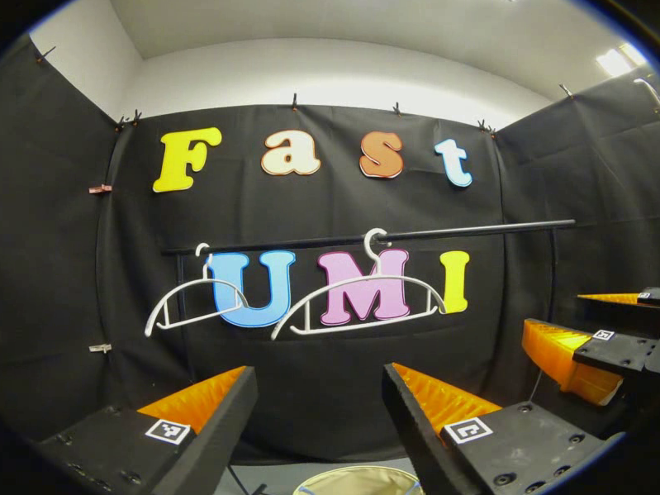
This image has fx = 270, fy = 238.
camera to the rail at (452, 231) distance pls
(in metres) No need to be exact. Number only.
0.43

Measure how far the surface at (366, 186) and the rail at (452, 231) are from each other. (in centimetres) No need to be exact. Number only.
64

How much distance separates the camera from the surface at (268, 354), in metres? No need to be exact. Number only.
0.83

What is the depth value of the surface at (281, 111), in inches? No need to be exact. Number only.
40

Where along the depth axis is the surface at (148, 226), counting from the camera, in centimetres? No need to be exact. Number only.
85

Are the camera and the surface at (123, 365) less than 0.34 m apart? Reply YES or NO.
NO

